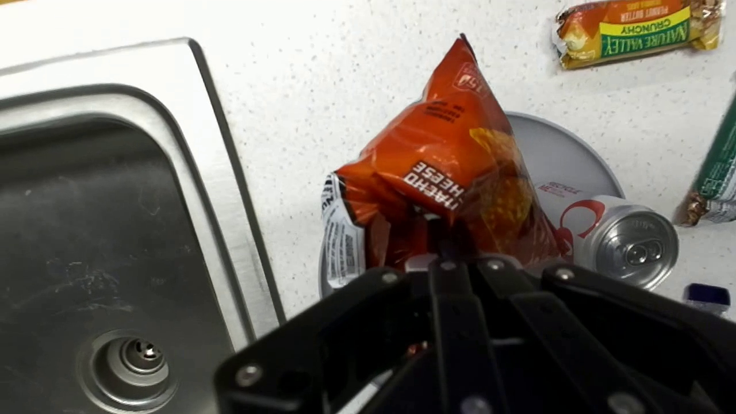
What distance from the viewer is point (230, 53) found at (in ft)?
1.009

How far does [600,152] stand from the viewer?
350 millimetres

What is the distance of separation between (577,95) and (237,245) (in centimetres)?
29.7

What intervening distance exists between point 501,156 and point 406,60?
184mm

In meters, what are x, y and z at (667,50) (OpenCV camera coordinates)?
(0.229, -0.121, 0.326)

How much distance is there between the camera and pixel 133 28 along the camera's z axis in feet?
0.993

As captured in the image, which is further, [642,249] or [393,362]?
[642,249]

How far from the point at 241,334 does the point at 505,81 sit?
299mm

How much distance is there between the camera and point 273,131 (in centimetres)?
32.3

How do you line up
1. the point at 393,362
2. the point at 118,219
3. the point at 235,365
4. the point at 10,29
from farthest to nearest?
the point at 118,219, the point at 10,29, the point at 393,362, the point at 235,365

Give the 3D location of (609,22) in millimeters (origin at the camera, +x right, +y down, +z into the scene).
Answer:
(176, -136, 310)

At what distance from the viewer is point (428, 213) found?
0.497ft

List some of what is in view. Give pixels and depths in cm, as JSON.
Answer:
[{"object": "green-wrapped bar", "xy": [719, 167], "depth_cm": 35.2}]

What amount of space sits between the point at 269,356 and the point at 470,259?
0.072 meters

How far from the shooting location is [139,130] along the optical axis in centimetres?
32.0

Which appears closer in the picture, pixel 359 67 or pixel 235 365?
pixel 235 365

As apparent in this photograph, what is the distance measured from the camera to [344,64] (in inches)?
12.40

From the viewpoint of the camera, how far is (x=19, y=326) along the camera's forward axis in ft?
1.515
